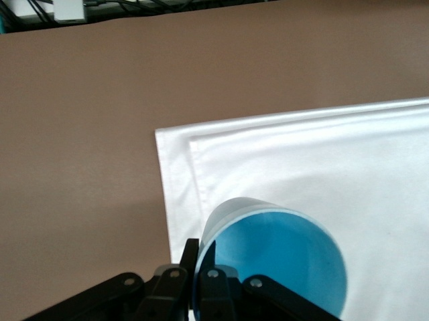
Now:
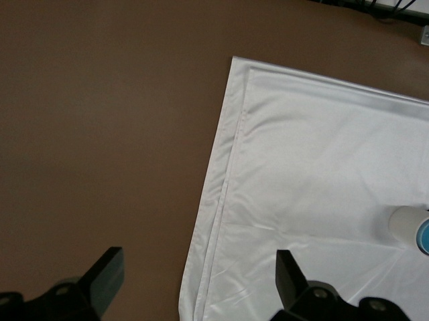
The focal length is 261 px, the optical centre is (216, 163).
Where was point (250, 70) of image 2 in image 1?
[190, 144]
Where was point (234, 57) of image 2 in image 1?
[158, 132]
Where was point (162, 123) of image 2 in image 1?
[79, 274]
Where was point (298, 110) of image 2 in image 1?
[294, 177]
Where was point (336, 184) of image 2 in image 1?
[404, 275]
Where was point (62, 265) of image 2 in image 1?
out of view
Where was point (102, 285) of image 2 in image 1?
on the gripper
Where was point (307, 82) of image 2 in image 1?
[292, 128]
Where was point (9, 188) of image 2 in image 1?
out of view
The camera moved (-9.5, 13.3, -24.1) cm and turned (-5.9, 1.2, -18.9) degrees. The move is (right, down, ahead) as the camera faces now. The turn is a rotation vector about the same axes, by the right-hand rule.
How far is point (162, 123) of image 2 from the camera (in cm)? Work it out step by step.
Match in image 1: (79, 274)
Lens distortion: small
With the camera's turn undone = (79, 274) rotated by (5.9, -1.2, 18.9) degrees = (52, 196)
Shift in x = 52 − 162 = -110 px
Pixels from centre = 52 − 216 = -164 px
Depth = (focal length × move right − pixels from centre × move ahead) ÷ shift = (261 × (-9.5) − (-164) × (-24.1)) ÷ (-110) = (-2479.5 − 3952.4) ÷ (-110) = -6431.9 ÷ (-110) = 58.5 cm
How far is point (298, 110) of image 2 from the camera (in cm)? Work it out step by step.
Match in image 1: (294, 177)
Lens distortion: small
With the camera's turn undone = (294, 177) rotated by (5.9, -1.2, 18.9) degrees = (284, 174)
Shift in y = 174 − 110 = 64 px
Pixels from centre = 174 − 163 = 11 px
Depth = (focal length × move down − pixels from centre × move ahead) ÷ shift = (261 × 13.3 − 11 × (-24.1)) ÷ 64 = (3471.3 − (-265.1)) ÷ 64 = 3736.4 ÷ 64 = 58.4 cm
